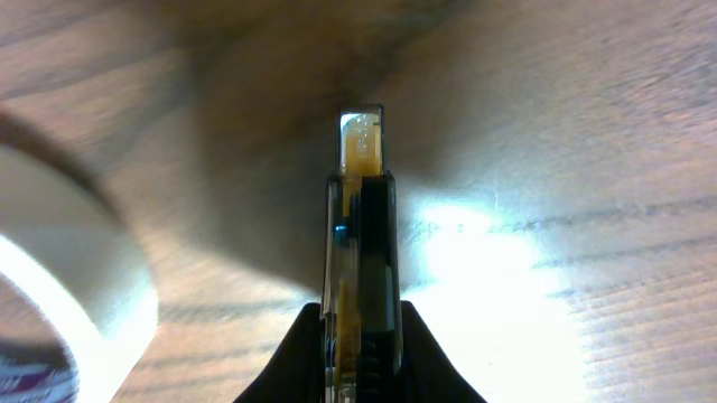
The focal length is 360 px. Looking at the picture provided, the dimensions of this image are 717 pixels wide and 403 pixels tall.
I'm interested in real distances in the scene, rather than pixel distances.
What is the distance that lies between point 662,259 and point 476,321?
0.052 metres

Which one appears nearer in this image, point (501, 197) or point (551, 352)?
point (501, 197)

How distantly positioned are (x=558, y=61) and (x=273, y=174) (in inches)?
2.74

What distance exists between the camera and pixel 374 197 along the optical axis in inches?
2.74

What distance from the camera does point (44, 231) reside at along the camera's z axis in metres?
0.080

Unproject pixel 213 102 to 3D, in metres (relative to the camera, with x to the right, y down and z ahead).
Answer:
(-0.033, -0.023, 0.084)

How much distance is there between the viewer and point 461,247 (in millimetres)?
98

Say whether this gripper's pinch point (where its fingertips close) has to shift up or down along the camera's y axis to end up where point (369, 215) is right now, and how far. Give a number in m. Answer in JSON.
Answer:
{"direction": "up", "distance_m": 0.032}

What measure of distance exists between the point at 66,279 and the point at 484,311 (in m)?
0.105

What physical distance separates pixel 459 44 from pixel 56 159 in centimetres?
10.3

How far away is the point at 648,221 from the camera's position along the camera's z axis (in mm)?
92

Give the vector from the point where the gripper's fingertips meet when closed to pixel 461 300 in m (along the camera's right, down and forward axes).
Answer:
(0.031, -0.006, 0.011)

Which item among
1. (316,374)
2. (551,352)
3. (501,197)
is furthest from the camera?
(551,352)

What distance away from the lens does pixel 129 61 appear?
0.267 ft

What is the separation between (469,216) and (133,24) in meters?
0.090

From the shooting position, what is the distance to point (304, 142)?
0.088 m

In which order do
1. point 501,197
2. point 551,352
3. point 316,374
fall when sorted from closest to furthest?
1. point 316,374
2. point 501,197
3. point 551,352

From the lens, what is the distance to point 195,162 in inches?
3.59

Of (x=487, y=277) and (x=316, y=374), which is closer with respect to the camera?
(x=316, y=374)

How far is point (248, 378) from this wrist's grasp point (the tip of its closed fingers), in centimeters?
5.5

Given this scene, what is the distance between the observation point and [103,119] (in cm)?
8.8

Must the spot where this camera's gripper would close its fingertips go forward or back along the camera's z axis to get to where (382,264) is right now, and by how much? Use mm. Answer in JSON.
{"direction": "back", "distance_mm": 26}

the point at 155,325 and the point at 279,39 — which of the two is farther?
the point at 155,325

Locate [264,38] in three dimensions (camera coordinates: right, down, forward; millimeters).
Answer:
(-19, -35, 78)

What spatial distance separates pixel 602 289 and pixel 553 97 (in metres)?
0.058

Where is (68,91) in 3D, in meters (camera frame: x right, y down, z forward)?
(-0.068, -0.026, 0.085)

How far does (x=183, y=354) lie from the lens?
0.121 m
